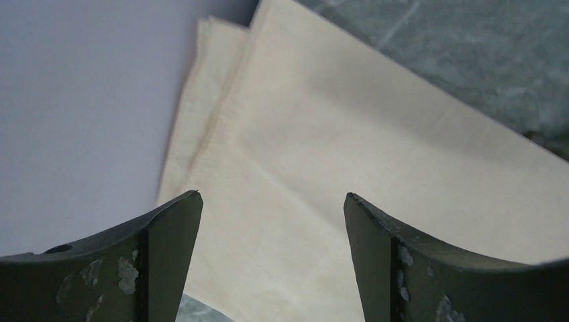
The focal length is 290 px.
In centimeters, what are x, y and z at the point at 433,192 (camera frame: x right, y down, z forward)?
(12.2, 2.4, 23.5)

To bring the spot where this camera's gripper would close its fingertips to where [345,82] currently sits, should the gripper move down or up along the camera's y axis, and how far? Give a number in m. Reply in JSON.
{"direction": "up", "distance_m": 0.085}

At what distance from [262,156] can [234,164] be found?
3.3 cm

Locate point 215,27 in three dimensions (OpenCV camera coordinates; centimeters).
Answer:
(-5.8, -11.5, 24.4)

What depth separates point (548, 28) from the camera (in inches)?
7.57

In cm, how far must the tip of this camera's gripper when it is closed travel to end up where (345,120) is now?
12.7

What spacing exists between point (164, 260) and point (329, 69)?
0.200 meters

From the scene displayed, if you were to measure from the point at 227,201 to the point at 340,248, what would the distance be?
124mm

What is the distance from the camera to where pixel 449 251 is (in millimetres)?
75

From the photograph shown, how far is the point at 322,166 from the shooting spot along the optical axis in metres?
0.262

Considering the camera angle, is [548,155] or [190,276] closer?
[548,155]

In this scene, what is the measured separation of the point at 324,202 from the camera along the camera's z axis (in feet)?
0.879

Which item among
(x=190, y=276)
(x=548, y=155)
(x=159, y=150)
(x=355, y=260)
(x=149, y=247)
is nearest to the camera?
(x=149, y=247)

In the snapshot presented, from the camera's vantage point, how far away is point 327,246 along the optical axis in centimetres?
27.5

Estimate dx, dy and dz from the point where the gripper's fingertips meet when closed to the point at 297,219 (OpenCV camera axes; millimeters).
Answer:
(20, 38, 131)

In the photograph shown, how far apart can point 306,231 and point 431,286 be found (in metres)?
0.222

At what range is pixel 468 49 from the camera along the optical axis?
0.209 metres

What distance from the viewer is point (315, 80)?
9.86 inches

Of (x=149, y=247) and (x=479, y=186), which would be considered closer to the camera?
(x=149, y=247)

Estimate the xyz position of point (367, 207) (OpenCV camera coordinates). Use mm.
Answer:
(34, 18, 117)

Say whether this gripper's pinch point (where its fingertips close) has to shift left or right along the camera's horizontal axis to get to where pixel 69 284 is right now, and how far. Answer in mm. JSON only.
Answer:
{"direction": "left", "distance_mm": 37}

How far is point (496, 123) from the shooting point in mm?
212

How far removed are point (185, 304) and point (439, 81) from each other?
0.366 m

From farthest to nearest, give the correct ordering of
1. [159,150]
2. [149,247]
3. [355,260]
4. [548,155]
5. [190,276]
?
[190,276], [159,150], [548,155], [355,260], [149,247]

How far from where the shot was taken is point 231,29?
0.256 m

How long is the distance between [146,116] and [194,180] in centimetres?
9.6

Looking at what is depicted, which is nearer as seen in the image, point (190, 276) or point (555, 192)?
point (555, 192)
